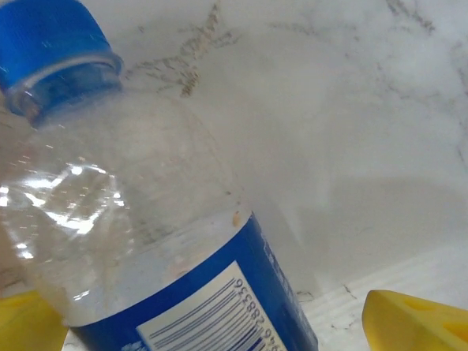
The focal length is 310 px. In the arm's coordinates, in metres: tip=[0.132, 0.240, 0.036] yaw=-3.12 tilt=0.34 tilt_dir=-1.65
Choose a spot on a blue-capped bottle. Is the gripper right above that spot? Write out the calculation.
Blue-capped bottle: at (132, 226)
Going straight down, the gripper lands at: (217, 305)
Gap right in the picture ≈ -0.019 m
Gap up in the picture ≈ 0.029 m
Picture right, in the arm's axes = (cos(yaw), sin(yaw)) = (cos(-3.12), sin(-3.12)) = (-1.000, -0.022)
Picture up, in the arm's axes = (-sin(yaw), cos(yaw)) = (0.022, -1.000)
Move = gap right × picture right + gap up × picture up = -0.019 × (-1.000, -0.022) + 0.029 × (0.022, -1.000) = (0.020, -0.029) m
Target = tip + move = (0.132, 0.240) + (0.020, -0.029) = (0.152, 0.211) m
Length of the move = √(0.020² + (-0.029)²) = 0.035 m
Lined up (within 0.02 m)? 0.035 ≥ 0.02, so no
